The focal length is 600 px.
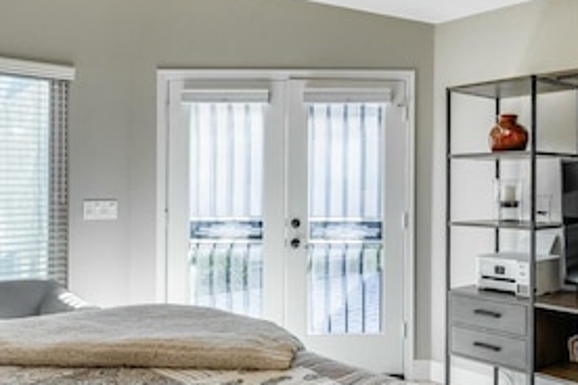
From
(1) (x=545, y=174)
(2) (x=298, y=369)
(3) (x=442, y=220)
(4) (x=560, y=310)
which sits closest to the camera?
(2) (x=298, y=369)

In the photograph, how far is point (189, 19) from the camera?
3.96 metres

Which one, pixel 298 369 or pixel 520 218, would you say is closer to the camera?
pixel 298 369

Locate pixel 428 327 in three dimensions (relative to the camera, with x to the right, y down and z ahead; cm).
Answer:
(92, 88, 383)

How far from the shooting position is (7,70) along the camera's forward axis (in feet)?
11.7

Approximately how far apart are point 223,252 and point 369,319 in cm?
103

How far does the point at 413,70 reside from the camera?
382 centimetres

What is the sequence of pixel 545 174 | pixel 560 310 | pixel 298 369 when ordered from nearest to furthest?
pixel 298 369, pixel 560 310, pixel 545 174

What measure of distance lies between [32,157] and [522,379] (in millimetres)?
3049

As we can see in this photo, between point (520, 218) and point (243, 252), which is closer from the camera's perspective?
point (520, 218)

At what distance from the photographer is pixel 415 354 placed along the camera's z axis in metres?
3.84

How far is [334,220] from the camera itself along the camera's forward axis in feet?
12.8

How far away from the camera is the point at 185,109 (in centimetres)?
400

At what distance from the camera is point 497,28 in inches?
135

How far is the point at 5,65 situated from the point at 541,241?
3.03m

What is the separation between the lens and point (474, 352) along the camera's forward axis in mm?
2999

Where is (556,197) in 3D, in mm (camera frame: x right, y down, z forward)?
(1465, 31, 3102)

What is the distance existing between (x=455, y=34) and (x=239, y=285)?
2107 mm

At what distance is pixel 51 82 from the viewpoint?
3752 mm

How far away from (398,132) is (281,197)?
0.86 meters

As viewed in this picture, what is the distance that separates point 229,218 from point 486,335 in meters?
1.81

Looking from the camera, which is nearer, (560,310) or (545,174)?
(560,310)

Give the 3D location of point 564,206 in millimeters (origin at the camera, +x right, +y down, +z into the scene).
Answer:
(1358, 69, 2781)
